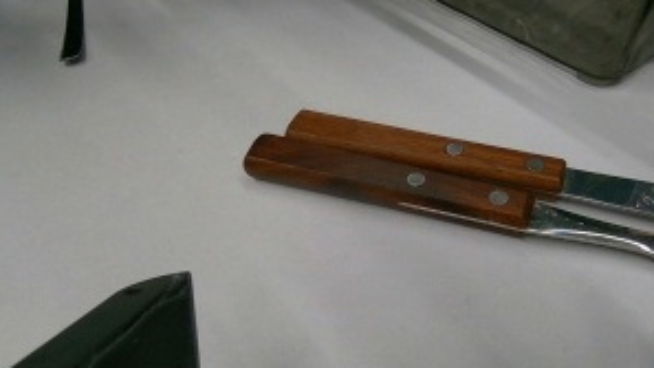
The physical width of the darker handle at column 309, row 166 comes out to 1.5 cm.
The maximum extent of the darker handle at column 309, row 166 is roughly 9.5 cm.
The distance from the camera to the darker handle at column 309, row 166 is 15.9 cm.
